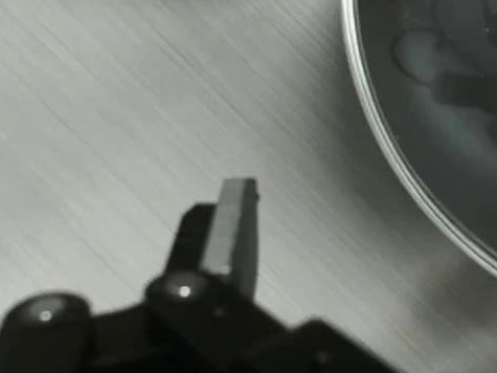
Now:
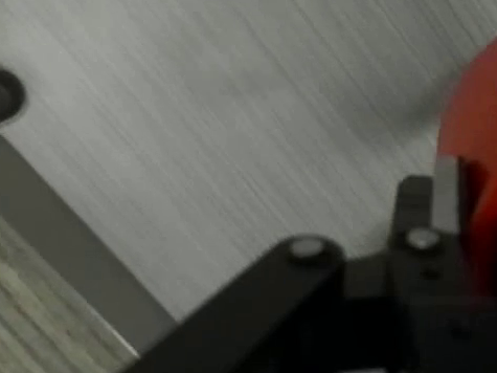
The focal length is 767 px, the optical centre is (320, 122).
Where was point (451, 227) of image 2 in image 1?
on the gripper
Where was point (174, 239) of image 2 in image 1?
out of view
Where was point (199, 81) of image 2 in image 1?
out of view
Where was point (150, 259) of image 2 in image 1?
out of view
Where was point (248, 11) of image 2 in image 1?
out of view
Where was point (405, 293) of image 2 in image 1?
on the gripper
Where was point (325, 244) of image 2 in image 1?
on the gripper
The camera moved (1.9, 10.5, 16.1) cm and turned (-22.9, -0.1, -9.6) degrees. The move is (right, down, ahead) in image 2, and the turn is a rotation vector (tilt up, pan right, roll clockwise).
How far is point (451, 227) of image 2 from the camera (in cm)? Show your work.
In image 1: it moves with the camera, so can't triangulate
Estimated depth ~ 13.6 cm
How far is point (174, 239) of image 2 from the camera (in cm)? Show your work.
In image 1: out of view, so can't triangulate
Estimated depth ~ 32.4 cm
